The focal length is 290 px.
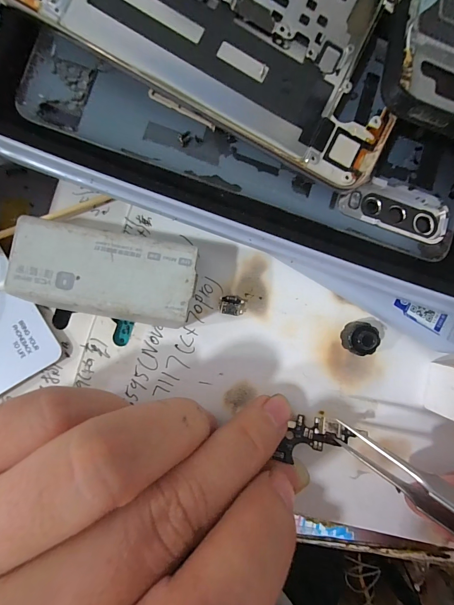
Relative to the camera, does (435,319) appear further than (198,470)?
Yes

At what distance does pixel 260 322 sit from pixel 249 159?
0.062 metres

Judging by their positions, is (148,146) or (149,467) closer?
(149,467)

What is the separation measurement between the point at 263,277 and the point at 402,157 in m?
0.069

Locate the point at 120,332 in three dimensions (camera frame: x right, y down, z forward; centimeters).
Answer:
(-4.2, 1.2, 11.4)

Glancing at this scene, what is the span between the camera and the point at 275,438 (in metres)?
0.099

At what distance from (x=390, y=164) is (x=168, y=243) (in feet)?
0.289

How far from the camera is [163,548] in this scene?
0.065 m

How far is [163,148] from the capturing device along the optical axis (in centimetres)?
10.1

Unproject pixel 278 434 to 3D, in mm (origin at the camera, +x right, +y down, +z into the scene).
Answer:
(18, 46, 101)

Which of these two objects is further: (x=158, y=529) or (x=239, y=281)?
(x=239, y=281)

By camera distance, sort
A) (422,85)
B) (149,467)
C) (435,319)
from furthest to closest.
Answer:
(435,319)
(422,85)
(149,467)

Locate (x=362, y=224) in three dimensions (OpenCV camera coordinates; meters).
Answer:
(0.049, -0.028, 0.106)

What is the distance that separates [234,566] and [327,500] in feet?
0.259

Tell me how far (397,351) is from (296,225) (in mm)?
73

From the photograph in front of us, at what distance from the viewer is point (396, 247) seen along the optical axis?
10.4 cm

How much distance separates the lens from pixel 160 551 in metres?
0.065

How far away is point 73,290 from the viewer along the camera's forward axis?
0.097 metres

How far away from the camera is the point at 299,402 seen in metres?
0.120

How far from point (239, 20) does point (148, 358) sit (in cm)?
12.4

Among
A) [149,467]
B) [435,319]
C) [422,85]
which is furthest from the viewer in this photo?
[435,319]

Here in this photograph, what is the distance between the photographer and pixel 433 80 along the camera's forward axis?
91mm

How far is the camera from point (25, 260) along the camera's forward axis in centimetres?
9.6
